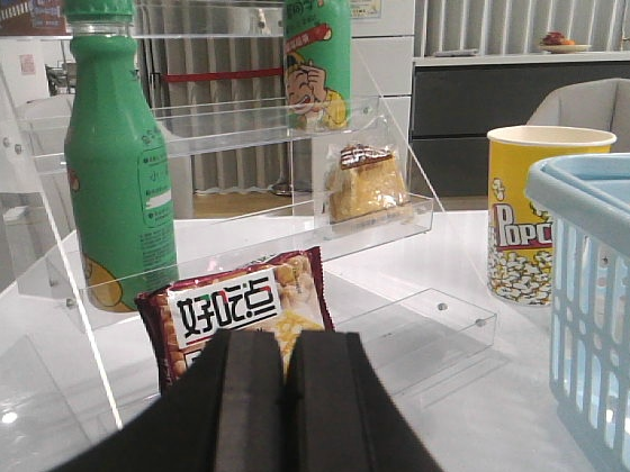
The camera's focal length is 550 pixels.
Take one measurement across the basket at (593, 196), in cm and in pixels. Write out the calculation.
True size ≈ 19.6 cm
Edges: (586, 155), (586, 430)
Size in pixels = 430 - 155 = 275 px
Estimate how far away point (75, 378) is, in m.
0.49
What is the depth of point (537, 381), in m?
0.47
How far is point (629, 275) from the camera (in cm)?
28.4
